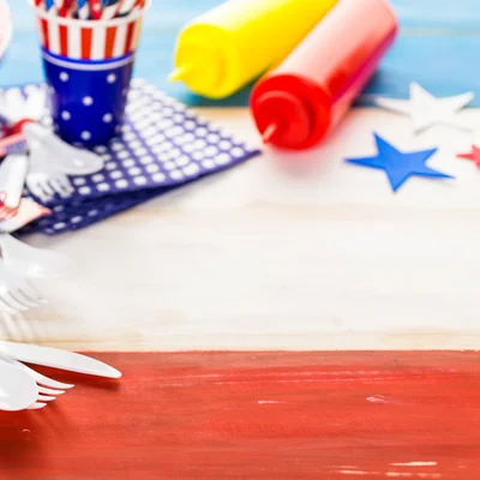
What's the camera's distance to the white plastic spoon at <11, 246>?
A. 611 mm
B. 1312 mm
A
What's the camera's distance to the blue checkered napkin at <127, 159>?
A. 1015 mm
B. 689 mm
B
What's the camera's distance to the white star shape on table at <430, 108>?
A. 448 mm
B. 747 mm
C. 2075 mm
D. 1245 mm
B
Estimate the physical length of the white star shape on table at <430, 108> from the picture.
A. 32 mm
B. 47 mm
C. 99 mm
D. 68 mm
D
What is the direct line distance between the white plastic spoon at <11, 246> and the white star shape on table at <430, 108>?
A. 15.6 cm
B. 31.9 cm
B
